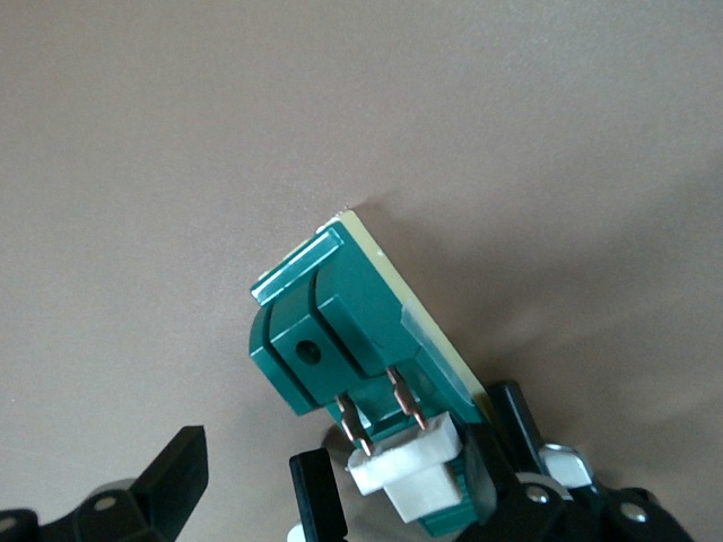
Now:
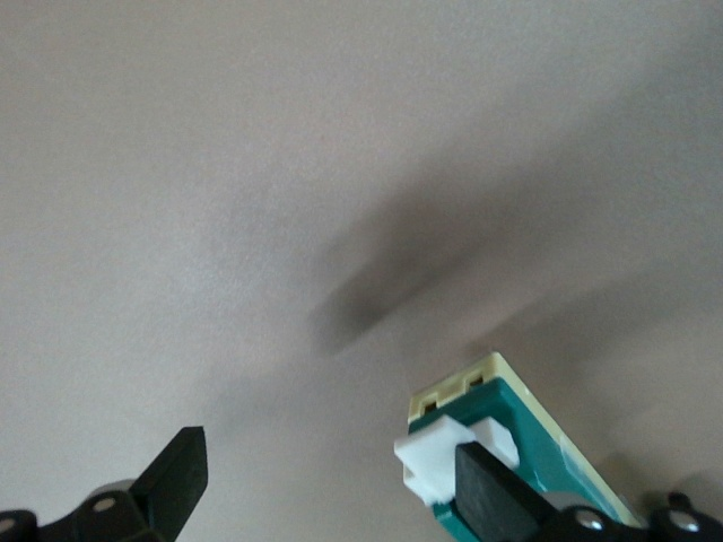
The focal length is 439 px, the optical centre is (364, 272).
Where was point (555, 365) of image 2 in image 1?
[411, 226]
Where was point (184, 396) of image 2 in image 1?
[78, 275]
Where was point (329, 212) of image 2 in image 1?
[194, 61]
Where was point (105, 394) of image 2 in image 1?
[12, 275]
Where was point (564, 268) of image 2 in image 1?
[409, 109]
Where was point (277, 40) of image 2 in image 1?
out of view
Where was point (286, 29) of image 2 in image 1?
out of view
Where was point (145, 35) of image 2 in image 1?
out of view
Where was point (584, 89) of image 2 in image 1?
out of view
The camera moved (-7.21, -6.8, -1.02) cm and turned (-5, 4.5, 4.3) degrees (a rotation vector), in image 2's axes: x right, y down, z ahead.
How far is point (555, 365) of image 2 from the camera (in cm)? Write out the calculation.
Same point in image 1: (411, 226)
Lens distortion: small
Corrected for the turn = (411, 226) rotated by (5, -4.5, -4.3) degrees = (372, 185)
Shift in x = 372 − 555 = -183 px
Pixels from centre = 372 − 364 = 8 px
Depth = (focal length × move right − pixels from centre × move ahead) / shift = (439 × (-7.21) − 8 × (-1.02)) / (-183) = (-3165.19 − (-8.16)) / (-183) = -3157.03 / (-183) = 17.3 cm
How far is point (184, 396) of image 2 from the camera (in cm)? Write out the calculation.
Same point in image 1: (78, 275)
Lens distortion: small
Corrected for the turn = (78, 275) rotated by (5, -4.5, -4.3) degrees = (25, 260)
Shift in x = 25 − 184 = -159 px
Pixels from centre = 25 − 364 = -339 px
Depth = (focal length × move right − pixels from centre × move ahead) / shift = (439 × (-7.21) − (-339) × (-1.02)) / (-159) = (-3165.19 − 345.78) / (-159) = -3510.97 / (-159) = 22.1 cm
